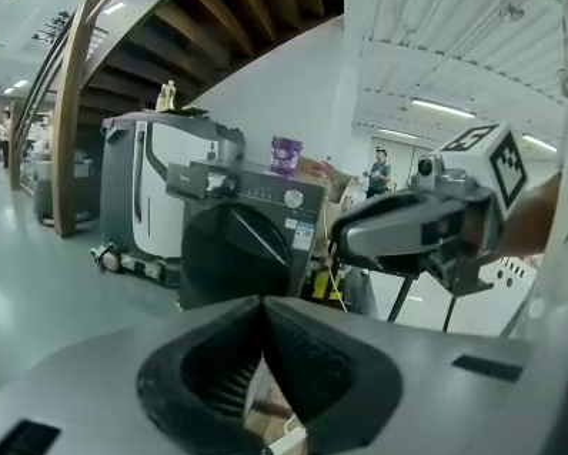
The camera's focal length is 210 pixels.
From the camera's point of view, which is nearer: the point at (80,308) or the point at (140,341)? The point at (140,341).
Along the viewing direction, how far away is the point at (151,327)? 7.4 cm.
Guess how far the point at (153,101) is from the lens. 181.4 cm.
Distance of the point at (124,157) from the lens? 100.9 cm.
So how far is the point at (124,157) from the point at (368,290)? 202.0 cm.
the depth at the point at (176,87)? 182.9 cm.
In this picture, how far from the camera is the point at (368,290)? 176.5 cm.
